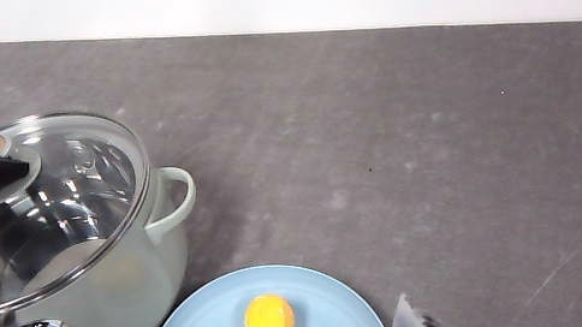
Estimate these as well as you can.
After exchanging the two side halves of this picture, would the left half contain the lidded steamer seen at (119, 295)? no
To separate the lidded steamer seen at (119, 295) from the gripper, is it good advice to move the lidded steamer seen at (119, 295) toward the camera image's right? no
